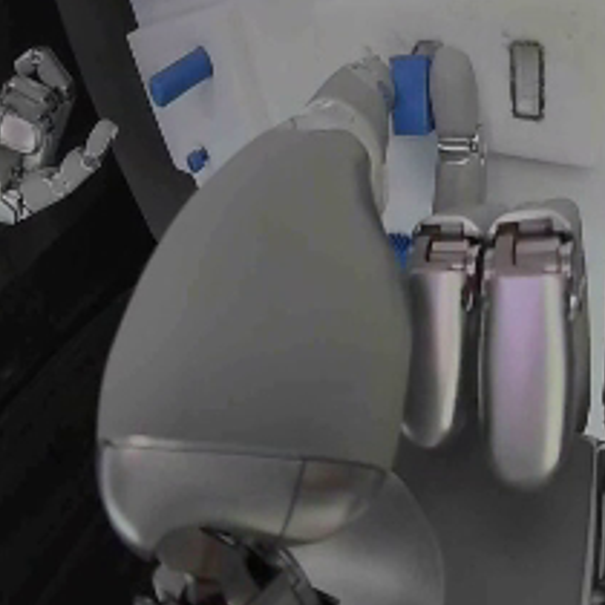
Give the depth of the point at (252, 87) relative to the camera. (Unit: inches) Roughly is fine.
8
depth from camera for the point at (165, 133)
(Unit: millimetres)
315
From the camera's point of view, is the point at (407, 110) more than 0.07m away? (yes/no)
yes
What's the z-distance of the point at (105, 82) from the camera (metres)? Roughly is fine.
0.43
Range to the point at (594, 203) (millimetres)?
117
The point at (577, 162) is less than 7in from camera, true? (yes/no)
yes
